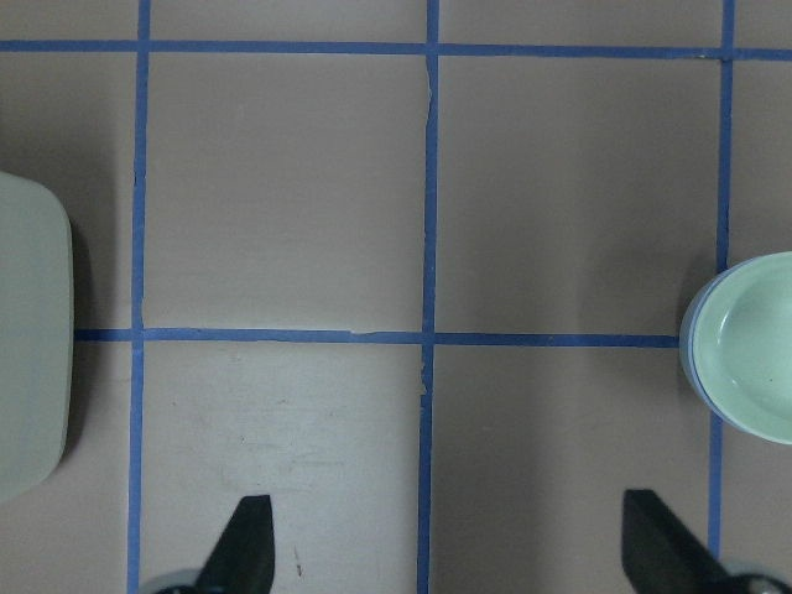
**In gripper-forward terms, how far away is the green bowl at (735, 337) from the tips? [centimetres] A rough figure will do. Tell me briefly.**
Approximately 31 cm.

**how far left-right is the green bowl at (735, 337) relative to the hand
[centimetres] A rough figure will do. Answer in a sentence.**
That's 26 cm to the right.

